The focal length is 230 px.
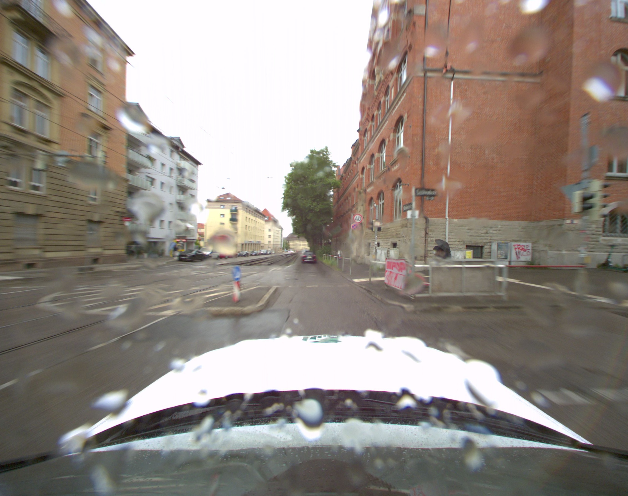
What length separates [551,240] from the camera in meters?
12.9

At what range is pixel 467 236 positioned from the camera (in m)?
14.0

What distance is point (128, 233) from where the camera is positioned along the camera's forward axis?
91.0 feet

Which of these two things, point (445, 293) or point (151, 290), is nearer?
point (445, 293)

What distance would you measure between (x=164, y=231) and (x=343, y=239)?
29550mm

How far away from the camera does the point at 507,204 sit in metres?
14.1

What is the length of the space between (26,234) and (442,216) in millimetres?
25885

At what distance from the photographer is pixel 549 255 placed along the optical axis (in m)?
13.0

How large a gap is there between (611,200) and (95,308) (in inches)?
898

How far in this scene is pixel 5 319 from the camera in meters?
4.81

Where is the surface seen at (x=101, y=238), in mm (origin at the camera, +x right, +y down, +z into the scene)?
(-18524, -696, 20026)

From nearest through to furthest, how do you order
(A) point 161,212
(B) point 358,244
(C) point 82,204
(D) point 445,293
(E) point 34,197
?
1. (D) point 445,293
2. (E) point 34,197
3. (C) point 82,204
4. (B) point 358,244
5. (A) point 161,212

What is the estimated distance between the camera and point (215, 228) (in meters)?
70.4

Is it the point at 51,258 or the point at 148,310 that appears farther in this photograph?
the point at 51,258

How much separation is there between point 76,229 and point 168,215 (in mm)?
18473

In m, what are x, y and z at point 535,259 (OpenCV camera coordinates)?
(12.51, 0.73, 13.57)

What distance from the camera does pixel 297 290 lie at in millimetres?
8715

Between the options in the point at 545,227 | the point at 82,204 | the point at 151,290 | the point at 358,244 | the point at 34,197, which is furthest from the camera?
the point at 358,244

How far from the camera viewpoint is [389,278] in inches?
306

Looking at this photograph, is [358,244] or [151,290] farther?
[358,244]

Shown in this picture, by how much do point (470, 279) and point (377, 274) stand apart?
766 cm

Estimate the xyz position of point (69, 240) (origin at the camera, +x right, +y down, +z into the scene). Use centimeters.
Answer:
(-1838, -43, 1736)

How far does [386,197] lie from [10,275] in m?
23.1
